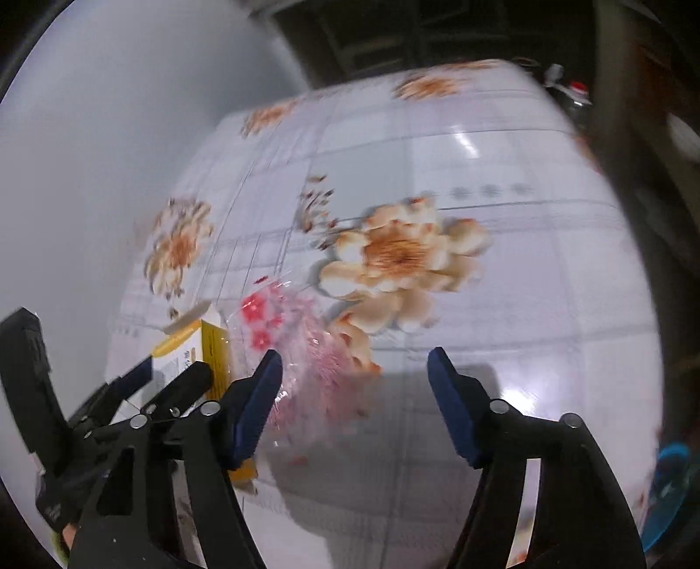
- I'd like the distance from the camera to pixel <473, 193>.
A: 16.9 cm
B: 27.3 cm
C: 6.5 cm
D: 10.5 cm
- A: 16.9 cm
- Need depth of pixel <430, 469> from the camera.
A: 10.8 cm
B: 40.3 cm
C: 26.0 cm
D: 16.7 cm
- A: 10.8 cm
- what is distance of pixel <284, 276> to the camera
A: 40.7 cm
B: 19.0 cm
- B: 19.0 cm
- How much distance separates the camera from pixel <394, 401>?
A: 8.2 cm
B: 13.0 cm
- B: 13.0 cm
